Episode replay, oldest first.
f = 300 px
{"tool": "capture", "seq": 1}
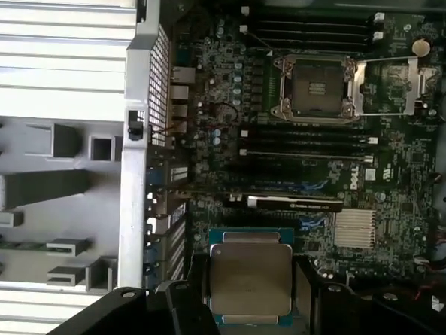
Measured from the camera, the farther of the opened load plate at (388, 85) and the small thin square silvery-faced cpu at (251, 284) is the opened load plate.
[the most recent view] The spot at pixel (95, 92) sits 0.374 metres from the camera.
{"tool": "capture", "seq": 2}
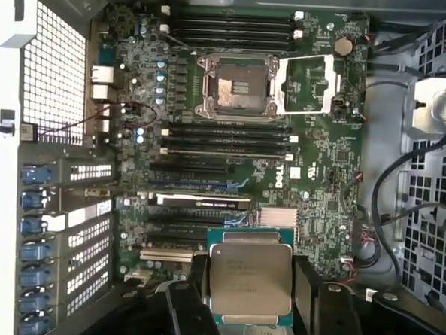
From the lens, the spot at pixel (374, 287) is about 0.349 metres away.
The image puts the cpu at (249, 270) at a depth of 0.153 metres.
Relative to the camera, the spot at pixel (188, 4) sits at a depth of 0.344 metres.
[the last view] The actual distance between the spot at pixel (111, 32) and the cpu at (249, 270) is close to 0.309 metres.
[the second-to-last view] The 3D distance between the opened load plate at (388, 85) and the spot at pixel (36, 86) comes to 0.427 metres.
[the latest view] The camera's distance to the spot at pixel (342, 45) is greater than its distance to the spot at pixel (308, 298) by 0.214 metres.
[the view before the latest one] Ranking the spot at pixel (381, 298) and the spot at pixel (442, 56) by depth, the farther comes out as the spot at pixel (442, 56).
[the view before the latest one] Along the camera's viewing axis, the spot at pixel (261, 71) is 0.339 metres out.
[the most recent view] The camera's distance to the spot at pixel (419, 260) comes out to 0.318 metres.
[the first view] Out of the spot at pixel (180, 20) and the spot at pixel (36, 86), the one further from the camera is the spot at pixel (36, 86).
